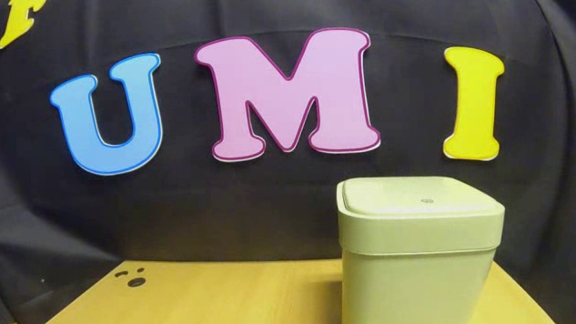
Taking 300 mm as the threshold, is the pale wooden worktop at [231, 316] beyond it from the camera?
yes
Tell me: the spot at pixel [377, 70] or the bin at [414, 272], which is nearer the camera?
the bin at [414, 272]
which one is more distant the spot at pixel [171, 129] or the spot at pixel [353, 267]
the spot at pixel [171, 129]
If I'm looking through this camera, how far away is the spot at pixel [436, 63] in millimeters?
539 mm
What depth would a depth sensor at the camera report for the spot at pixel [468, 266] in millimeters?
269 mm
